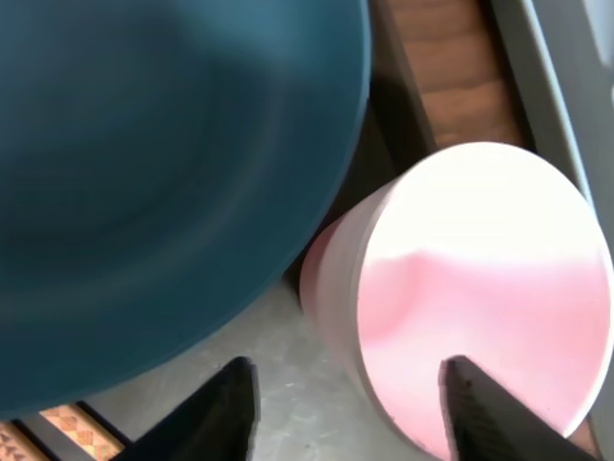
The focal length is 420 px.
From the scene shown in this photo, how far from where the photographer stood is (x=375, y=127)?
0.18 metres

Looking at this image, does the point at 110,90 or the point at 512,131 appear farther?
the point at 512,131

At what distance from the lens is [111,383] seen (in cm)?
10.1

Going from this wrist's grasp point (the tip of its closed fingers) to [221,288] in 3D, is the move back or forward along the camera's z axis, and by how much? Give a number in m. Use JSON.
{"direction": "forward", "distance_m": 0.026}

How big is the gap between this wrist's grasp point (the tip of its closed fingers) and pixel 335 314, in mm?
14

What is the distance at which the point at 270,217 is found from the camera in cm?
13.2

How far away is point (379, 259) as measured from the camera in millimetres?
162

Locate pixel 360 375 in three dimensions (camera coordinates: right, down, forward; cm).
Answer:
(1.1, 2.9, 8.2)

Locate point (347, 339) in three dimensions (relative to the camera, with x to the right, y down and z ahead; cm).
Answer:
(0.9, 2.3, 8.7)

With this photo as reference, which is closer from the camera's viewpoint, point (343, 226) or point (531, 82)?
point (343, 226)

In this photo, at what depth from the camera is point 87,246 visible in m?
0.14

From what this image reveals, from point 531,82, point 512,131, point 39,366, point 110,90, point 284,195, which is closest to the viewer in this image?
point 39,366

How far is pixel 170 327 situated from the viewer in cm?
11.4

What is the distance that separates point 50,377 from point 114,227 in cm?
5.7

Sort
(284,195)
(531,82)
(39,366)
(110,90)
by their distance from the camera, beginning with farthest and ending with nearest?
(531,82) > (110,90) > (284,195) > (39,366)

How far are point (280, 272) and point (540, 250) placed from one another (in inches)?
2.84

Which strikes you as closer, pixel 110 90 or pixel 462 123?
pixel 110 90

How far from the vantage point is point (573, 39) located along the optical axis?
0.15m

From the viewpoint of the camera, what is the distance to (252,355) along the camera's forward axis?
0.532ft

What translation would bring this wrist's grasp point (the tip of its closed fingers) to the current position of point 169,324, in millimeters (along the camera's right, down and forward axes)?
(-45, -9, 20)

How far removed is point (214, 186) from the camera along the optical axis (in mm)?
150

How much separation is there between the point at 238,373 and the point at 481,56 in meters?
0.19

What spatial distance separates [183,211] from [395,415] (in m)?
0.10

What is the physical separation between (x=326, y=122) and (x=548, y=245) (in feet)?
0.24

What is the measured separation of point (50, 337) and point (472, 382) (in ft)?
0.36

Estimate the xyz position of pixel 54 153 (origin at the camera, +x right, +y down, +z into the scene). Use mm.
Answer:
(-85, -26, 149)

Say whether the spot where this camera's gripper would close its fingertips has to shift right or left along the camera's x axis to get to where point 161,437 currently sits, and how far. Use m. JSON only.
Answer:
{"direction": "left", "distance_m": 0.030}
